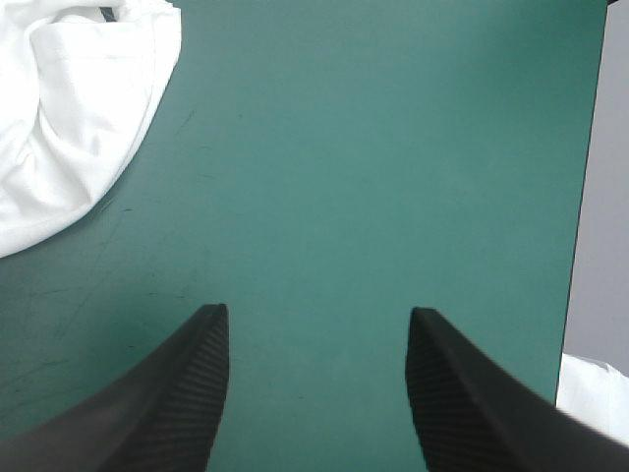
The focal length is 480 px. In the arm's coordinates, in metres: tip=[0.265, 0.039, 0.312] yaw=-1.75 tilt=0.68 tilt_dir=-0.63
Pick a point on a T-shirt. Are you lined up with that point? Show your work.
T-shirt: pixel (69, 129)
Going straight down, the gripper lands at: (200, 332)
Error right in the image ≈ -0.096 m
Error up in the image ≈ 0.130 m
Image right, in the arm's axes = (cos(yaw), sin(yaw)) = (cos(-1.75), sin(-1.75)) = (-0.178, -0.984)
Image up, in the arm's axes = (-sin(yaw), cos(yaw)) = (0.984, -0.178)
Move = error right × image right + error up × image up = -0.096 × (-0.178, -0.984) + 0.130 × (0.984, -0.178) = (0.145, 0.071) m
Goal = tip + move = (0.265, 0.039) + (0.145, 0.071) = (0.410, 0.110) m
Length of the move = √(0.145² + 0.071²) = 0.161 m
Lined up (within 0.02 m)? 0.161 ≥ 0.02, so no
